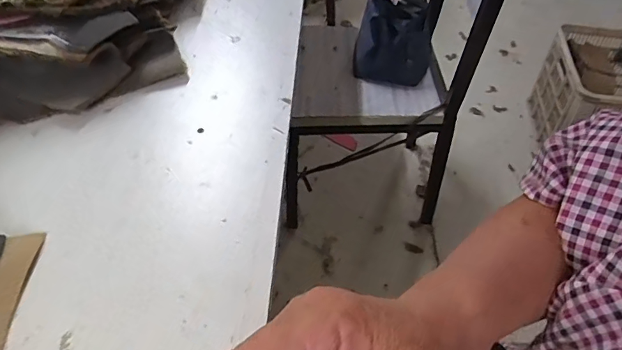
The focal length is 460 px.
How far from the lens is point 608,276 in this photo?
25.3 cm

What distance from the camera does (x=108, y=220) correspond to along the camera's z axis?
45.0 centimetres

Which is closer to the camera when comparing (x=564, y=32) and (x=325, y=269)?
(x=325, y=269)

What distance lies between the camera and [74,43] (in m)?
0.531

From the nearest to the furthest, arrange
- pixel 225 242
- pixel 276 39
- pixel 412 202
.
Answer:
1. pixel 225 242
2. pixel 276 39
3. pixel 412 202

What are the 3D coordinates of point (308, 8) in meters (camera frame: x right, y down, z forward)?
(-0.011, -0.707, 1.924)

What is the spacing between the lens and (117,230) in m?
0.441

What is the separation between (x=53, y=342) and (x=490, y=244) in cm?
33.9

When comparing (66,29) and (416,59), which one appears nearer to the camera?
(66,29)

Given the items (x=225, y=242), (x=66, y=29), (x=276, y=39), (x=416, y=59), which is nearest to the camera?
(x=225, y=242)

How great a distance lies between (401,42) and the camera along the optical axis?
3.348 ft

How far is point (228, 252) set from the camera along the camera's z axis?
425 mm

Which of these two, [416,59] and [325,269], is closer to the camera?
[416,59]

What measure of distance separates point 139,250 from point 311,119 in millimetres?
619

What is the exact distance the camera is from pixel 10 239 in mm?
419

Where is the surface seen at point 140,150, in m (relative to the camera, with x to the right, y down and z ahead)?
(-0.186, -0.027, 0.505)

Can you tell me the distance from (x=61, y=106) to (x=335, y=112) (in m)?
0.568

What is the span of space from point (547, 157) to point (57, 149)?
1.583 ft

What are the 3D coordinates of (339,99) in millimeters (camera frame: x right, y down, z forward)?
(63, -167, 1003)

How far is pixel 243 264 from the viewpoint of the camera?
0.416 meters

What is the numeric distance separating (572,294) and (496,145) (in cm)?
132.0

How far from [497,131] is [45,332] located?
1.476 meters

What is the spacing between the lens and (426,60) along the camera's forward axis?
41.87 inches
